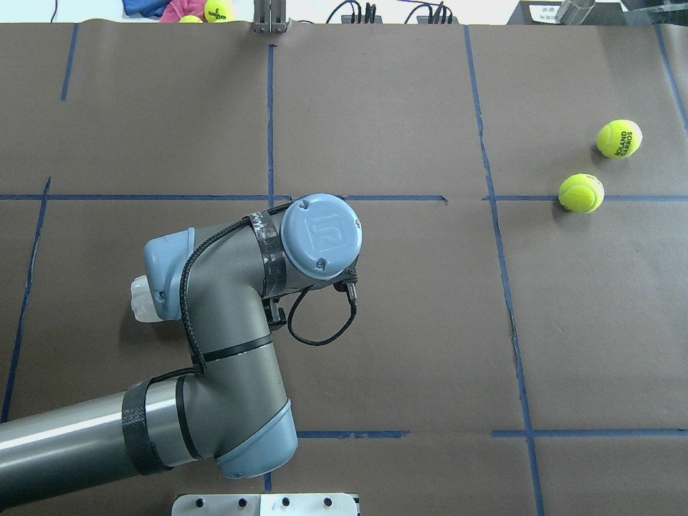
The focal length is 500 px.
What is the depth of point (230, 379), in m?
0.422
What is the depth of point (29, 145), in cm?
93.2
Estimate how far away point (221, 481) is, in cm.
73.3
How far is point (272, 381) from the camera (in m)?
0.436
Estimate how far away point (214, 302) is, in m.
0.428
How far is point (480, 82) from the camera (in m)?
0.989
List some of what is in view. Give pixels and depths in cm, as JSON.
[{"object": "pink cloth", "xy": [176, 9], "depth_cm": 115.8}, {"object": "aluminium frame post", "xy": [269, 16], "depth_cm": 99.0}, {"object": "blue cloth", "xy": [153, 8], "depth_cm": 117.1}, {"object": "spare tennis ball", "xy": [215, 11], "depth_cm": 112.2}]
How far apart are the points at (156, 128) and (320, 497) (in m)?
0.692
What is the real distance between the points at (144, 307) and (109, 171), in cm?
29.6
